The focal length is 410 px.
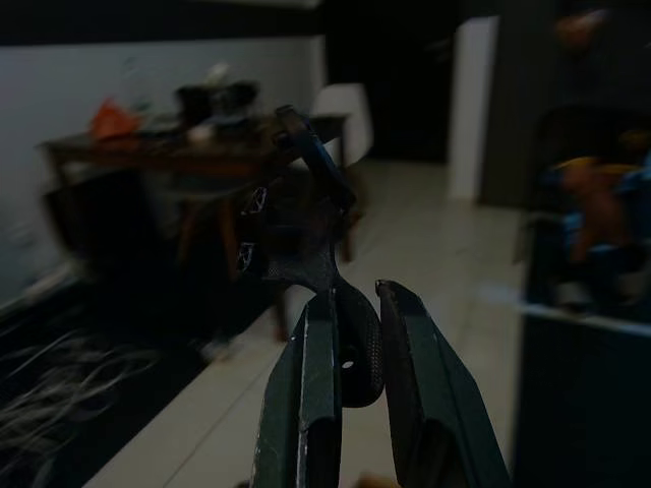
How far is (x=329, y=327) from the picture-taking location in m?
0.087

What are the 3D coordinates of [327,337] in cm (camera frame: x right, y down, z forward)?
(0.0, 1.9, 8.4)

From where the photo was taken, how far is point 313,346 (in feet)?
0.269

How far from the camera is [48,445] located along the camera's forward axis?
43.61 inches

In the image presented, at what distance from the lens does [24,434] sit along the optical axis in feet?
3.718

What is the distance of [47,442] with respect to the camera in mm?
1113

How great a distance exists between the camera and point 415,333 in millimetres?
83

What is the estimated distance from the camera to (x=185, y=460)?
1052 mm

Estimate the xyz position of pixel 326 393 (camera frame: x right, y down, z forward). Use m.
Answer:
(0.000, 0.026, 0.071)

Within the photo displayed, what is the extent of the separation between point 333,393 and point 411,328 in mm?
22

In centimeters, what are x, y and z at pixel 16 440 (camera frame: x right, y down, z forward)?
(-83.6, 53.2, 111.9)

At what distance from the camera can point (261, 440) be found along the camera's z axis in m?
0.071

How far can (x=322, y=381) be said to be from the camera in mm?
73
